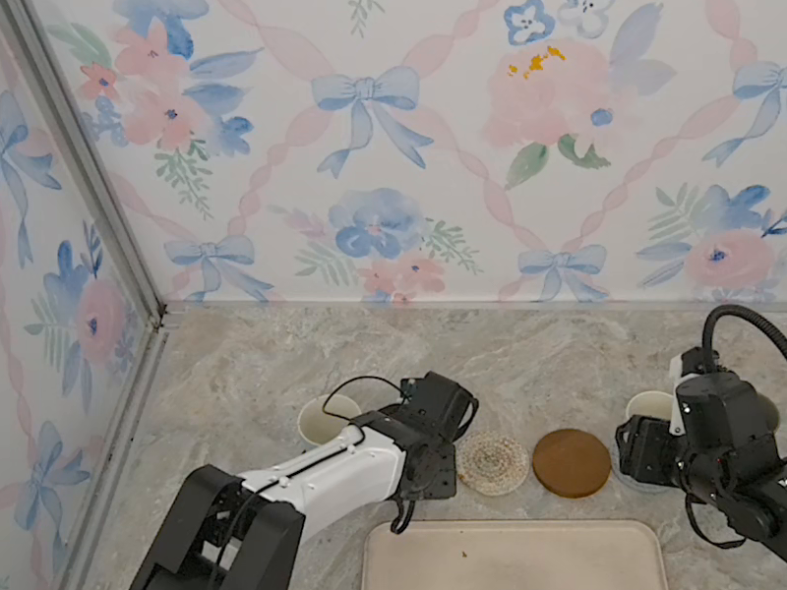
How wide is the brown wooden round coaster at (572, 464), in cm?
11.0
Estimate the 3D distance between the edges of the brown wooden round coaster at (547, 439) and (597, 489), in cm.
10.0
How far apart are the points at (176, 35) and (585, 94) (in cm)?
52.9
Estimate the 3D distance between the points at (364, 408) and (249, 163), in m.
0.391
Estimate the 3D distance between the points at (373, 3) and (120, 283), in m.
0.604
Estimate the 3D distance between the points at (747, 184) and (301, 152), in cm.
65.7
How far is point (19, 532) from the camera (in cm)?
90.7
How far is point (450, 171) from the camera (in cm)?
106.7
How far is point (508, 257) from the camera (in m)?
1.197
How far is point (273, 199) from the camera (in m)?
1.103
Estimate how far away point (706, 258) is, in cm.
120.0
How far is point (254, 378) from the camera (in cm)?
113.8
